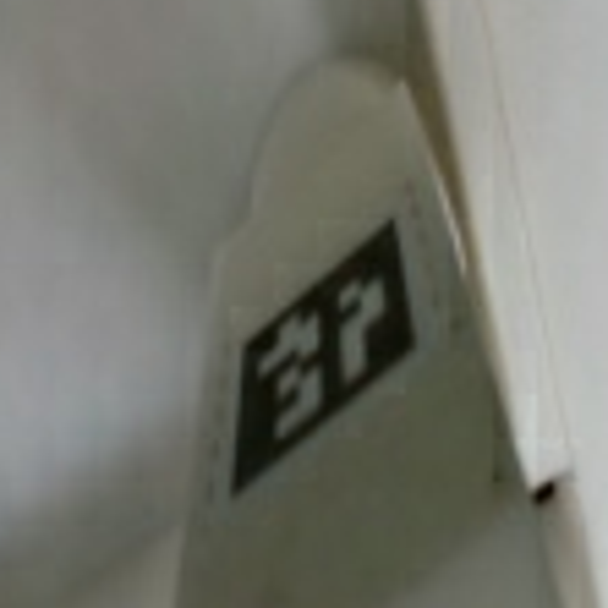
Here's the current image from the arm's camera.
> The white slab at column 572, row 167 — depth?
4.9 inches
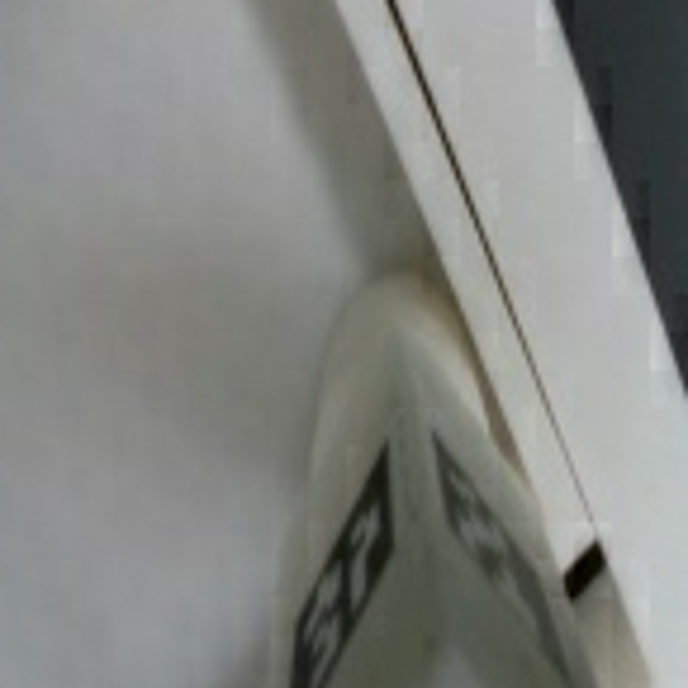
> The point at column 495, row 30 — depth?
4.8 inches
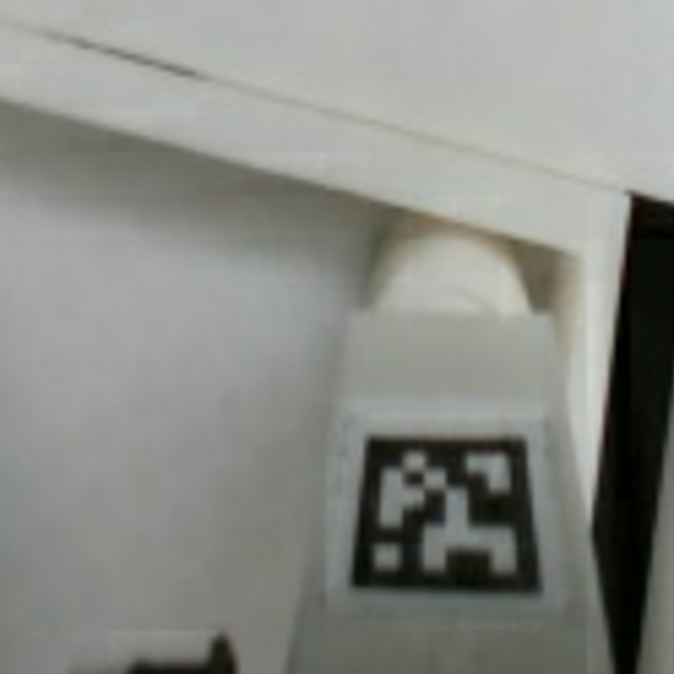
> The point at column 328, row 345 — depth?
6.7 inches
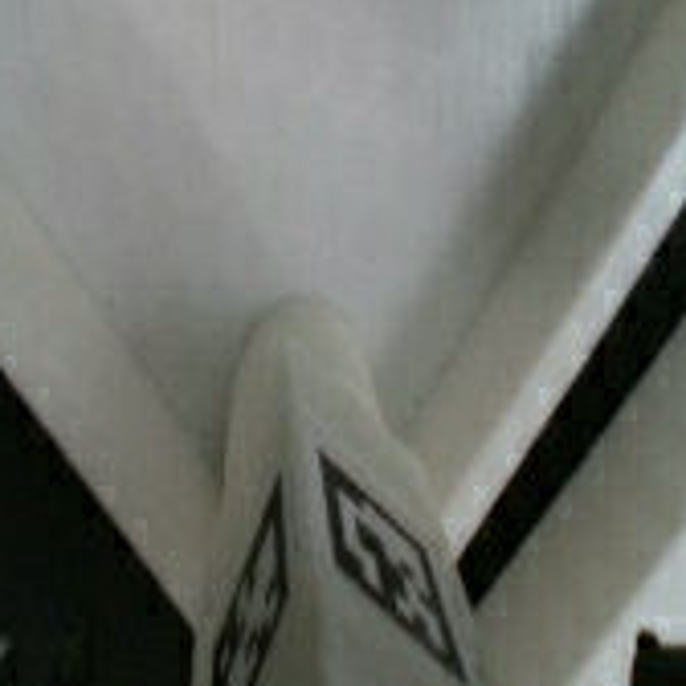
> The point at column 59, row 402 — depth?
4.4 inches
